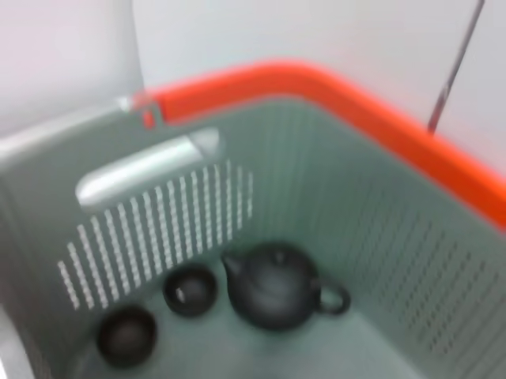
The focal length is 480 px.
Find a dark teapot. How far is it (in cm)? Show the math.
Pixel: (274, 286)
Endpoints: (275, 242), (297, 326)
Span in the image = √((297 - 275)² + (326 - 242)²) = 87 px
Real span ≈ 7.2 cm
Depth = focal length × real span / span in the image = 480 × 7.2 / 87 = 39.7 cm
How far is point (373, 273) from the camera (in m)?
0.39
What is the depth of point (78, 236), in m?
0.33
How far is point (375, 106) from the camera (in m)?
0.32
